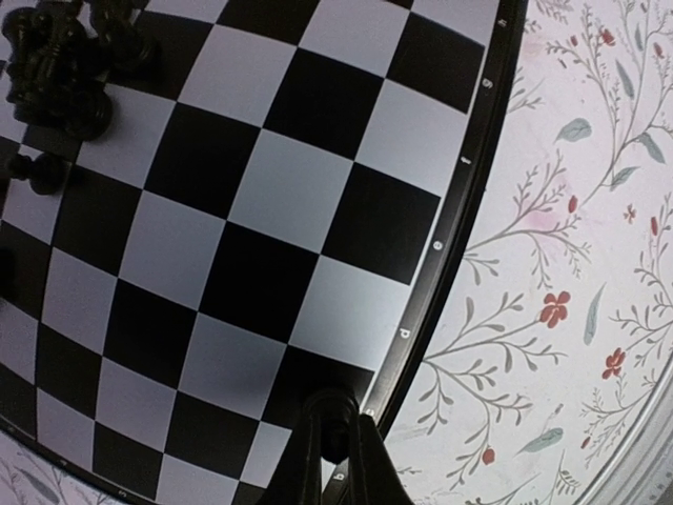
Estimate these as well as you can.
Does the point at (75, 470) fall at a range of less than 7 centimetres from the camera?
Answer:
no
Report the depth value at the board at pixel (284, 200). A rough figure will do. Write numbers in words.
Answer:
eleven centimetres
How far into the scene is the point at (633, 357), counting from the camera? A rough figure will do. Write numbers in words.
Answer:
fifteen centimetres
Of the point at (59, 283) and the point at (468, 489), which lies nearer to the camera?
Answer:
the point at (59, 283)
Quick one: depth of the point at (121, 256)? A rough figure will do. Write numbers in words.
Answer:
eleven centimetres
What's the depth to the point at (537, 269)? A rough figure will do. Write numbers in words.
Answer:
fourteen centimetres
